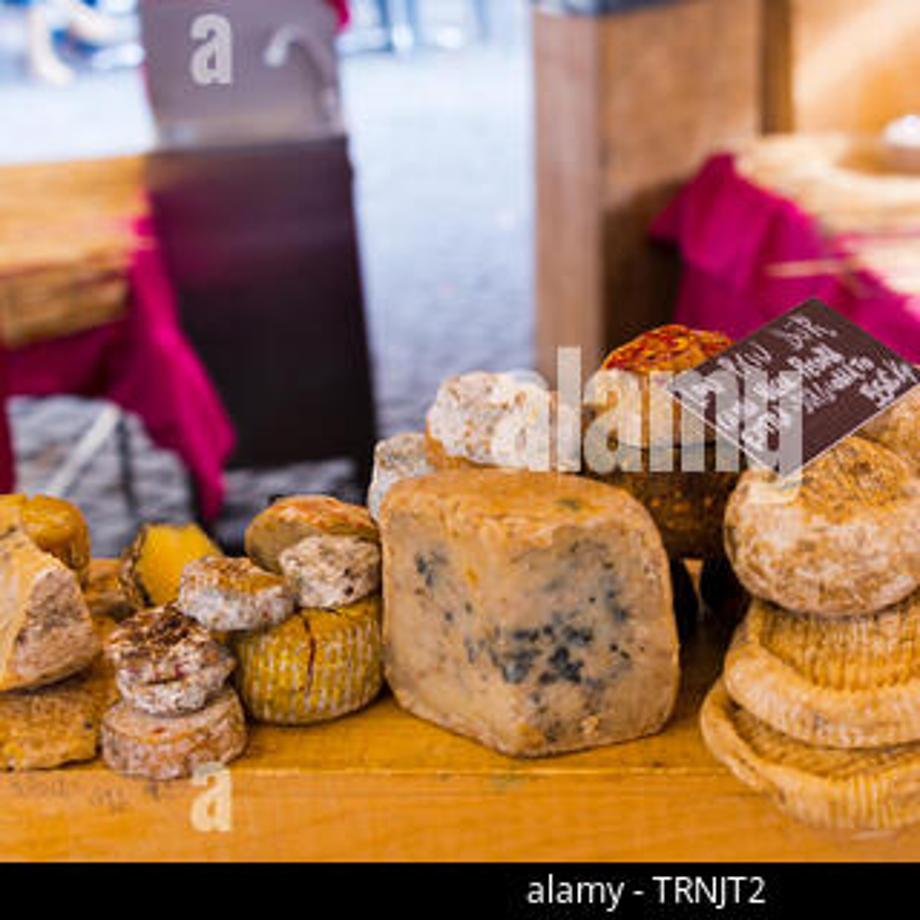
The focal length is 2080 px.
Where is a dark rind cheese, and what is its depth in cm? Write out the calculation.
Position in the image: (527, 610)
Endpoints: (383, 513), (671, 705)
Size in pixels = sqrt((671 - 383)^2 + (705 - 513)^2) = 346 px
Actual size ≈ 22.3 cm
Distance = focal length * actual size / size in pixels = 2080 * 22.3 / 346 = 134.1 cm
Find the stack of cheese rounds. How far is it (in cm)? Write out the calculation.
Position in the image: (863, 636)
Endpoints: (863, 429), (863, 826)
Size in pixels = 826 - 429 = 397 px
Actual size ≈ 25.2 cm
Distance = focal length * actual size / size in pixels = 2080 * 25.2 / 397 = 132.0 cm
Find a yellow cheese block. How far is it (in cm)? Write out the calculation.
Position in the image: (311, 665)
Endpoints: (240, 691), (380, 636)
Size in pixels = sqrt((380 - 240)^2 + (691 - 636)^2) = 150 px
Actual size ≈ 10.1 cm
Distance = focal length * actual size / size in pixels = 2080 * 10.1 / 150 = 140.1 cm
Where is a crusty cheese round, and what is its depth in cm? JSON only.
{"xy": [875, 769], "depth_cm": 128.8}
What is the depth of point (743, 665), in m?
1.335
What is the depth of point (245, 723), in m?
1.397
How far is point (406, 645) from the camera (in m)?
1.402
